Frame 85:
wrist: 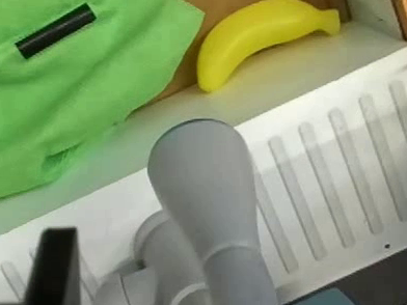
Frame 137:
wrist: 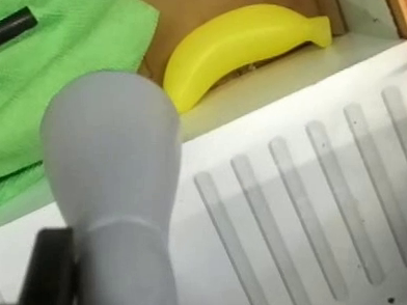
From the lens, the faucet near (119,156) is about 18.4 cm away.
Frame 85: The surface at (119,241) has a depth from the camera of 43.0 cm.
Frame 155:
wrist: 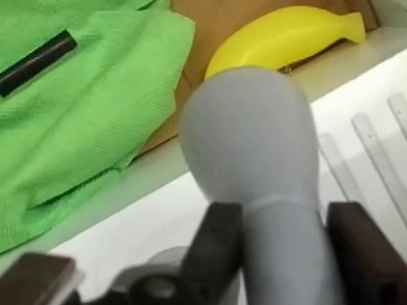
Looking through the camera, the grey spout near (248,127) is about 18.8 cm away.
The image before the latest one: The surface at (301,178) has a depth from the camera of 35.0 cm.
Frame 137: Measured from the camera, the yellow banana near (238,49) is 40.6 cm away.
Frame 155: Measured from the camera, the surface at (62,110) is 39.9 cm away.
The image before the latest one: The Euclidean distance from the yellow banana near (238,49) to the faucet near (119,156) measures 23.2 cm.
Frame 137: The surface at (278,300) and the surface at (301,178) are 6.0 cm apart.
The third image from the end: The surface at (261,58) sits 50.1 cm from the camera.
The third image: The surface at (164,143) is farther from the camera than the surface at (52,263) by 30.9 cm.
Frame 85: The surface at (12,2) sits 45.4 cm from the camera.
